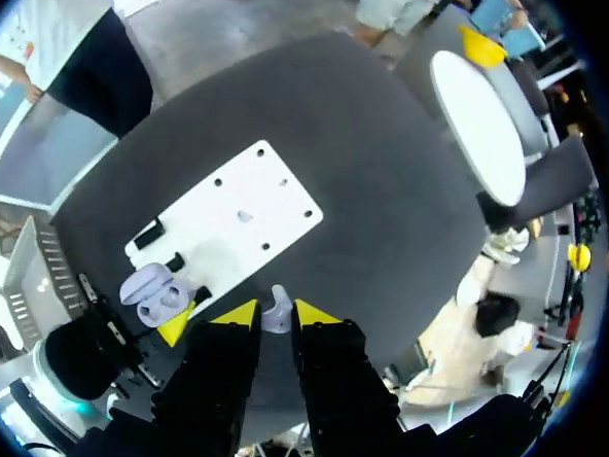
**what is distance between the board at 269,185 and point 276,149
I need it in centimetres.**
Straight line: 6.3 cm.

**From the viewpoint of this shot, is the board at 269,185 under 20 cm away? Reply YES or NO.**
NO.

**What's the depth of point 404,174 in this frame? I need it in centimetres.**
37.6 cm, roughly.

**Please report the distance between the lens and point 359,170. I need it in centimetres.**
35.8 cm, roughly.

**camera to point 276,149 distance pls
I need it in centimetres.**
33.3 cm, roughly.

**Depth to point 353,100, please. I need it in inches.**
Roughly 14.4 in from the viewpoint.

